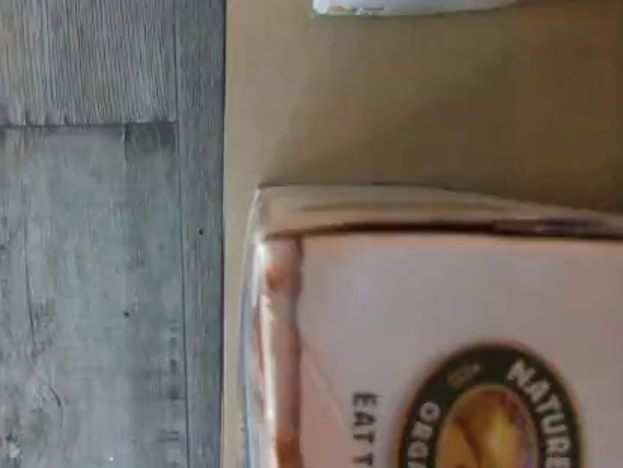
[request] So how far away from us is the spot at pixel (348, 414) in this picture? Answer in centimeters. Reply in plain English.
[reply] 11 centimeters or so.
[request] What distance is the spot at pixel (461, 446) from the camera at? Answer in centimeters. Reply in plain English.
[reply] Depth: 11 centimeters.
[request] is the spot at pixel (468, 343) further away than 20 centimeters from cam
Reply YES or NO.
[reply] NO.
